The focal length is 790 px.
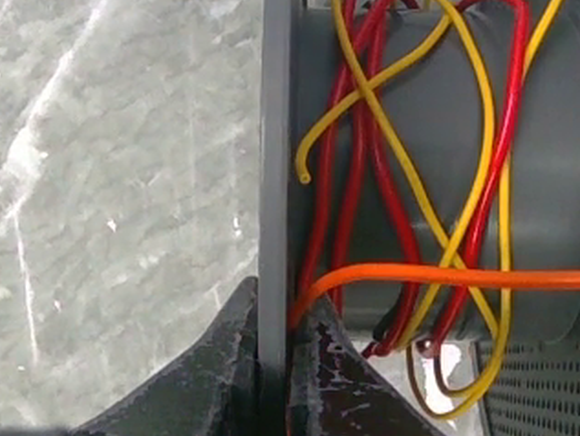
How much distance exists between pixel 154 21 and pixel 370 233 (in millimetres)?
167

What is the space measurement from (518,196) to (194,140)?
16.2 cm

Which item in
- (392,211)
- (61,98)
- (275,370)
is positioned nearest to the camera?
(275,370)

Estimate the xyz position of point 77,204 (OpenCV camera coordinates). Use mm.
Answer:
(-80, -5, 302)

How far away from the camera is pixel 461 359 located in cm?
30.0

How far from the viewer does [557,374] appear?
176 mm

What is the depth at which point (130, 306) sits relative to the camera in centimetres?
30.8

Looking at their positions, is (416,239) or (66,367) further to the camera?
(66,367)

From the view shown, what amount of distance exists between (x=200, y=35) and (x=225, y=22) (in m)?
0.011

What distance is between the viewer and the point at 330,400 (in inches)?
3.53

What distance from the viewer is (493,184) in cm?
15.2

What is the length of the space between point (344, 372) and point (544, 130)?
3.36 inches

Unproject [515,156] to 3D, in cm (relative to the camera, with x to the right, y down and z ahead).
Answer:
(4.6, -1.3, 16.0)

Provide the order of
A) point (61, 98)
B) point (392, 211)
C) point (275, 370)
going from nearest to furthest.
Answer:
point (275, 370) < point (392, 211) < point (61, 98)

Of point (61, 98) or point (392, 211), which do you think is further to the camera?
point (61, 98)

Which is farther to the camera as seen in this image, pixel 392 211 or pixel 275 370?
pixel 392 211

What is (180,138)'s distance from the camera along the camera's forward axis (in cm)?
29.7

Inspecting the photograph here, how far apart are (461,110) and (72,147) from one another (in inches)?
7.23

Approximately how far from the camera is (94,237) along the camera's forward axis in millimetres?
304

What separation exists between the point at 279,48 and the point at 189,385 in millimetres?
46

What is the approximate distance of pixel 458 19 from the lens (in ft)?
0.524

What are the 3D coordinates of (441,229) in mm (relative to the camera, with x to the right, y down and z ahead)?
(30, 2, 154)

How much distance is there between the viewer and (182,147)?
297 millimetres
